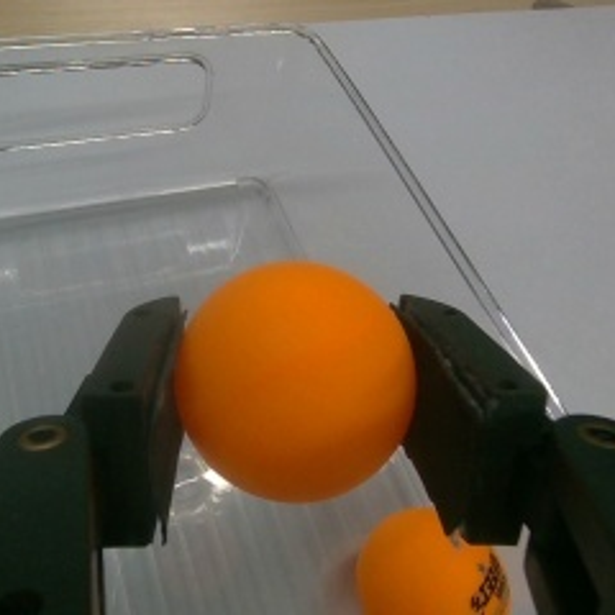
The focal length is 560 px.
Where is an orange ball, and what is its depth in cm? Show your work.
Position in the image: (421, 575)
Opposite edges: (360, 561), (498, 561)
Apparent size = 498 − 360 = 138 px
Physical size ≈ 3.5 cm
Distance from the camera = focal length × physical size / apparent size = 560 × 3.5 / 138 = 14.2 cm
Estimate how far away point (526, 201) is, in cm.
28.5
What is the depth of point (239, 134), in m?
0.275
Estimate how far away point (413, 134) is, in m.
0.298
